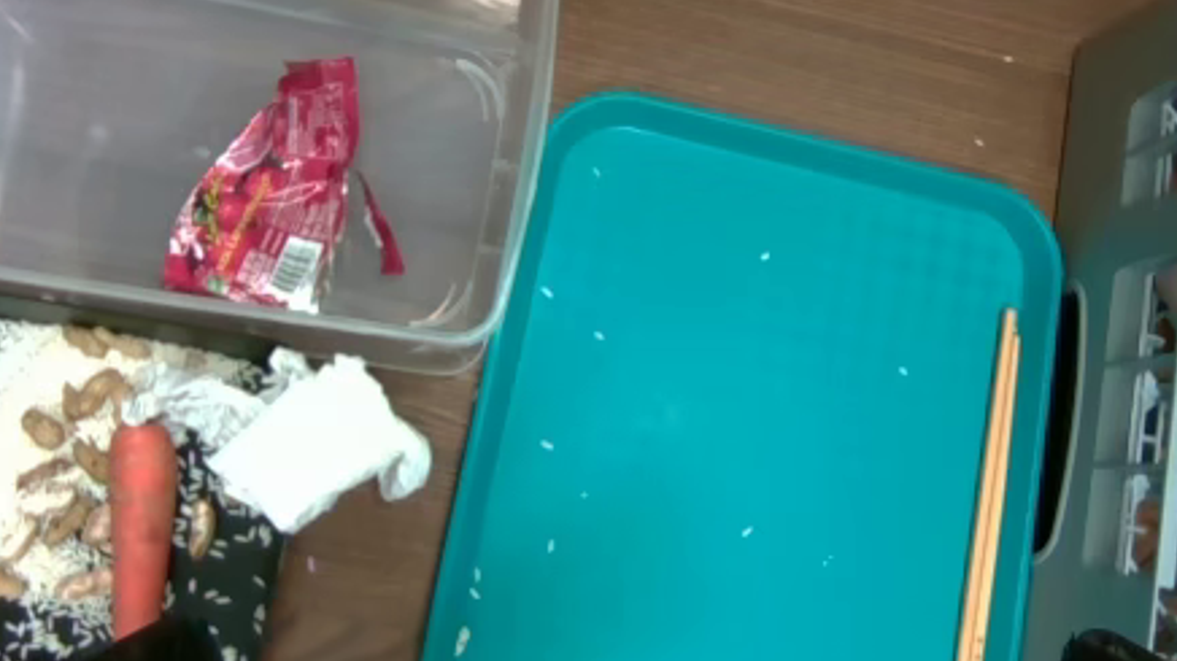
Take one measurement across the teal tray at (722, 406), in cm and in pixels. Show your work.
Real size ≈ 30.4 cm
Edges: (466, 458), (1029, 527)
Size in pixels = √((1029 - 466)² + (527 - 458)²) = 567 px
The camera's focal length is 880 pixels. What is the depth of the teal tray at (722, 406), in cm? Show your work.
Depth = focal length · real size / size in pixels = 880 · 30.4 / 567 = 47.2 cm
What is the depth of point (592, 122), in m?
0.470
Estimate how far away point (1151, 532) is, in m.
0.401
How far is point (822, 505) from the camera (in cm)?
46.9
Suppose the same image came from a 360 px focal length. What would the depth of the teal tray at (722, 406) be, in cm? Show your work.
Depth = focal length · real size / size in pixels = 360 · 30.4 / 567 = 19.3 cm
